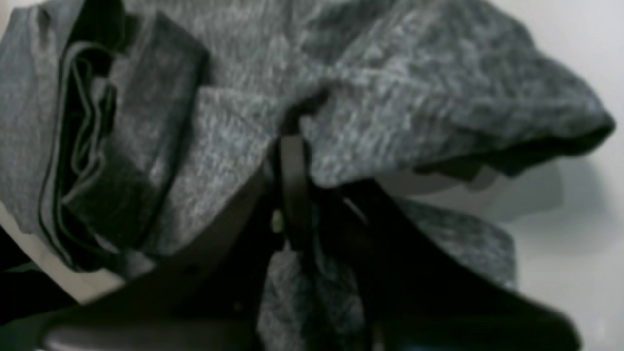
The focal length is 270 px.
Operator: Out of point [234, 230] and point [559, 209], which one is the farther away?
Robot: Point [559, 209]
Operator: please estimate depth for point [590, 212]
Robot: Approximately 8.8 centimeters
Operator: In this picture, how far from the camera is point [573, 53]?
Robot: Approximately 8.5 centimeters
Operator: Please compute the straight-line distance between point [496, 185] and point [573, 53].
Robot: Approximately 4.8 centimeters
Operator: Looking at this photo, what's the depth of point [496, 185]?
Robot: Approximately 9.8 centimeters
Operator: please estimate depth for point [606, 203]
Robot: Approximately 8.6 centimeters
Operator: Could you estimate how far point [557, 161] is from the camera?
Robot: Approximately 9.0 centimeters
